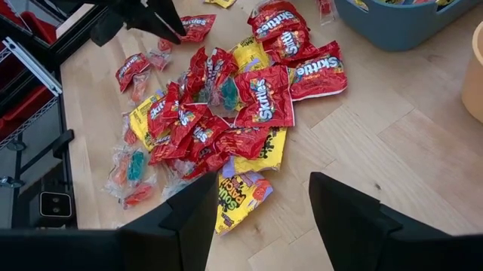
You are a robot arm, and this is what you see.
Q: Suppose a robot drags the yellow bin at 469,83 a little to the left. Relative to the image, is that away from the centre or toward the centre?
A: toward the centre
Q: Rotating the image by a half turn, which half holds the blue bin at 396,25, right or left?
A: left
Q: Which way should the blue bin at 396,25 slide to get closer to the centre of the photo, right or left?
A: left
